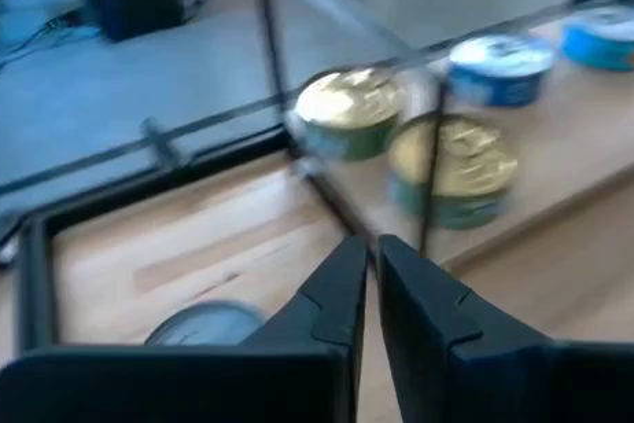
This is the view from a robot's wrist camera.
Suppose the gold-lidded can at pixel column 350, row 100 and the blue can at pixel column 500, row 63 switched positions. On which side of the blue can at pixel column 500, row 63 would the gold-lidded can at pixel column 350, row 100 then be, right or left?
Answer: right
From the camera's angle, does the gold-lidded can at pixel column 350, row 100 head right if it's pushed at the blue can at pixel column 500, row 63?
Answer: yes
